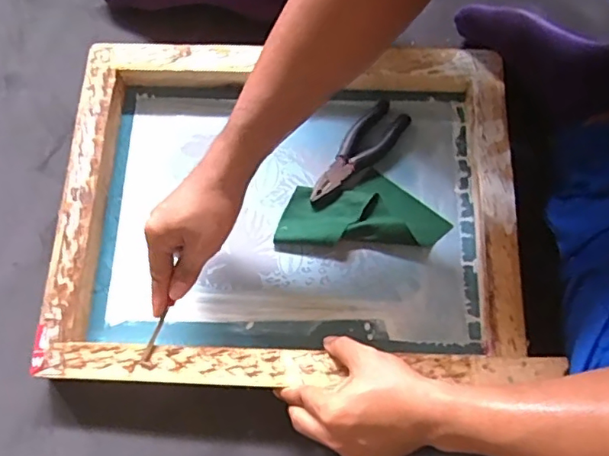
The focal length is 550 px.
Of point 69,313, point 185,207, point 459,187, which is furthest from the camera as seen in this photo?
point 459,187

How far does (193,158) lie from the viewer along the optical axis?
0.63 m

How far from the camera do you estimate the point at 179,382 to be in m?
0.53

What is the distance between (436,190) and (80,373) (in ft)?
1.35

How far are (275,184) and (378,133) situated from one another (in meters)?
0.14

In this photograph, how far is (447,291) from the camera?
0.57 meters

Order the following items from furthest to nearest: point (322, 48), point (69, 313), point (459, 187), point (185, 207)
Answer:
point (459, 187), point (69, 313), point (185, 207), point (322, 48)

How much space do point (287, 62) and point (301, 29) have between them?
1.08 inches

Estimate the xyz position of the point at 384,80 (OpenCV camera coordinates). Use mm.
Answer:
(90, -167, 624)

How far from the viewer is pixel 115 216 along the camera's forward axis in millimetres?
608

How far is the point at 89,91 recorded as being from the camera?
609 mm

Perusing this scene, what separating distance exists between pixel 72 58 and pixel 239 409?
451 mm

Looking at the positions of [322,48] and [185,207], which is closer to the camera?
[322,48]

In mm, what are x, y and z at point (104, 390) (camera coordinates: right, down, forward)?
(-193, 157, 531)

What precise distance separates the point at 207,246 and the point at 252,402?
157 mm

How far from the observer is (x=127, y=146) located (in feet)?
2.06

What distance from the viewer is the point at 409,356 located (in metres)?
0.53

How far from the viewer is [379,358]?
1.594 feet

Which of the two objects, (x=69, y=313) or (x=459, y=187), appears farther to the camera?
(x=459, y=187)

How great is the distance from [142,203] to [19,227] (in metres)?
0.13

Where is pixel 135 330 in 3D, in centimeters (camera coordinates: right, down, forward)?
(-17.5, 10.6, 56.9)

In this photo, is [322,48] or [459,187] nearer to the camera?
[322,48]

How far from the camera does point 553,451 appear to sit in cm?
40.3
